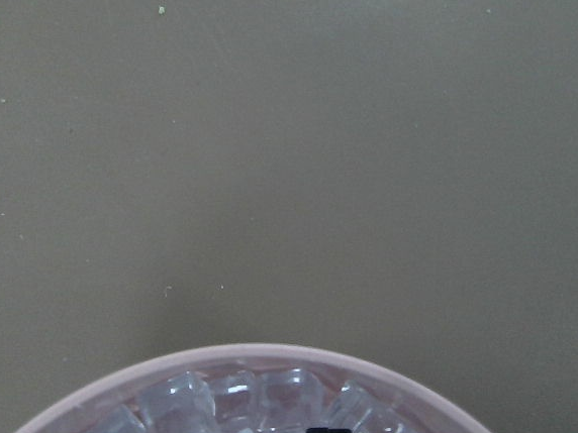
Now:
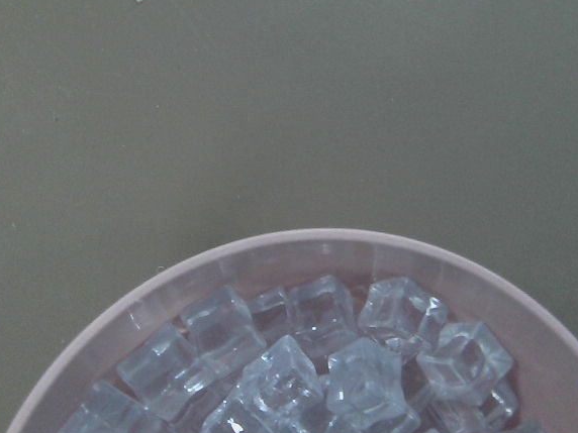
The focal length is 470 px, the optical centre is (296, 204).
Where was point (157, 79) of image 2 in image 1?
[175, 93]
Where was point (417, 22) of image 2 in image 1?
[445, 46]
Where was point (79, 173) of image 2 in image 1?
[91, 186]
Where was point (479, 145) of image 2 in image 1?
[504, 177]
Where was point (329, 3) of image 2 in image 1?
[356, 23]
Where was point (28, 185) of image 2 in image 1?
[39, 196]
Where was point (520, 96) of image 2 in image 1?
[549, 127]
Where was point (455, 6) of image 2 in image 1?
[485, 31]
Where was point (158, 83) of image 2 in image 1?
[176, 97]
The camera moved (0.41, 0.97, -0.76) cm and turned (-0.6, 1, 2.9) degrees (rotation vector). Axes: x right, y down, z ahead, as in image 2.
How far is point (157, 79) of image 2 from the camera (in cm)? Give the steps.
Match in image 1: (175, 93)
Lens distortion: small
Without the rotation = (175, 93) rotated by (0.6, -1, -2.9) degrees = (160, 94)
Shift in y = 94 - 79 = 15 px
Pixels from centre = 94 - 204 = -110 px
Depth = (focal length · move down - pixels from centre · move ahead) / shift = (470 · 0.97 - (-110) · (-0.76)) / 15 = (455.9 - 83.6) / 15 = 372.3 / 15 = 24.8 cm
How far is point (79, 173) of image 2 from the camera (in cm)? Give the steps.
Match in image 1: (91, 186)
Lens distortion: small
Without the rotation = (91, 186) rotated by (0.6, -1, -2.9) degrees = (80, 192)
Shift in y = 192 - 173 = 19 px
Pixels from centre = 192 - 204 = -12 px
Depth = (focal length · move down - pixels from centre · move ahead) / shift = (470 · 0.97 - (-12) · (-0.76)) / 19 = (455.9 - 9.12) / 19 = 446.78 / 19 = 23.5 cm
